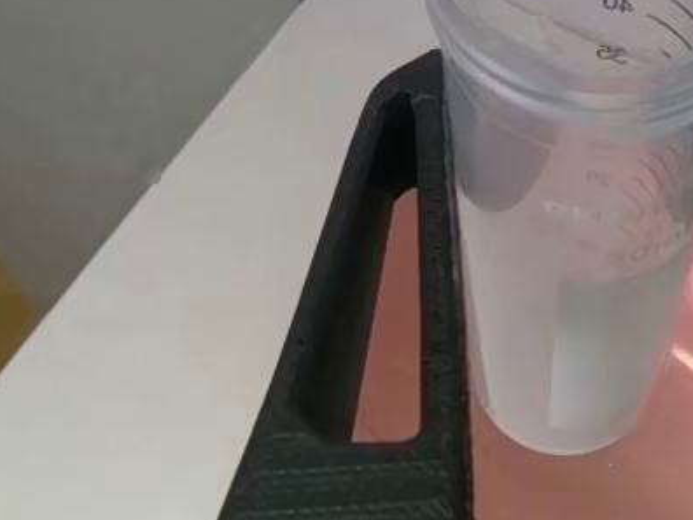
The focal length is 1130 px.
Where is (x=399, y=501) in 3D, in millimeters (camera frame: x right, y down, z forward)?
(4, 16, 77)

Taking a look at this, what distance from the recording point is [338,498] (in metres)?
0.08

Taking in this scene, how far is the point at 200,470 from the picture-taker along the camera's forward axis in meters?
0.35

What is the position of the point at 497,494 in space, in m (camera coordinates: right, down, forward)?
(0.042, 0.062, 0.309)

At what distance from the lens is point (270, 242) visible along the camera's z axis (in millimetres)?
387

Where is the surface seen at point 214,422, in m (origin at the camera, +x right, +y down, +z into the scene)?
(-0.038, 0.048, 0.356)

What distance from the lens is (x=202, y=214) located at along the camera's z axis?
0.40m

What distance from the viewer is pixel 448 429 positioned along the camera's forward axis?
8.2 centimetres

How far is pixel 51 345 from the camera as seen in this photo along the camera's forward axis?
379 mm

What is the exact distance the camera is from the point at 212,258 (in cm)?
38.7

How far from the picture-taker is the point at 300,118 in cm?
41.2

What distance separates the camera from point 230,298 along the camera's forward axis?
378 mm
